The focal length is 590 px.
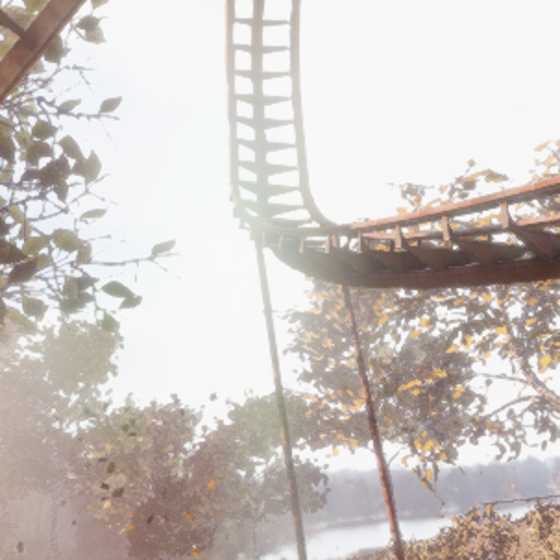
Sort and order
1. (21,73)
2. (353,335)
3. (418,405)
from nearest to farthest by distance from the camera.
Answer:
1. (21,73)
2. (353,335)
3. (418,405)

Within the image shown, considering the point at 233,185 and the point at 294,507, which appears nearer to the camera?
the point at 294,507

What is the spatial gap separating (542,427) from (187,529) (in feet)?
100

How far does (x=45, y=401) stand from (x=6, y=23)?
6061 cm

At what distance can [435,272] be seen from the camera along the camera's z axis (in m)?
10.4

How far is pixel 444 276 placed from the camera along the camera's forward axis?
10.2m

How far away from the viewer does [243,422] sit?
2614 inches

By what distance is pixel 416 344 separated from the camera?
72.8m

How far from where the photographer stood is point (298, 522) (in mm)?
11747

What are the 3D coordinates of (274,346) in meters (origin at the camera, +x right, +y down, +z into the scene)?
(-0.18, 1.41, 12.97)

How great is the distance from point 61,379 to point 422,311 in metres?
35.8

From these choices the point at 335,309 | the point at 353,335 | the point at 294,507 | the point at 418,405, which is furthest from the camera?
the point at 335,309

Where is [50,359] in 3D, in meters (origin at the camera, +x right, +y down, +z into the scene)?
(-23.59, 8.05, 58.70)

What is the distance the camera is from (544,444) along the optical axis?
51.7 meters

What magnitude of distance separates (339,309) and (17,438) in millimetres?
36664

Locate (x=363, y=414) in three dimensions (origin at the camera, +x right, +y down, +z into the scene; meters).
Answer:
(8.32, 13.95, 63.97)

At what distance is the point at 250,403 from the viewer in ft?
236

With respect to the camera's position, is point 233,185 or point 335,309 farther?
point 335,309

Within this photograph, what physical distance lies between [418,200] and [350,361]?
1698 inches

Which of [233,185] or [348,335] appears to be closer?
[233,185]

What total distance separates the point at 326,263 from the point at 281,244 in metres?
1.11

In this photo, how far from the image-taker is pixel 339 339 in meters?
69.9

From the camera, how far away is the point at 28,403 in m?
61.9
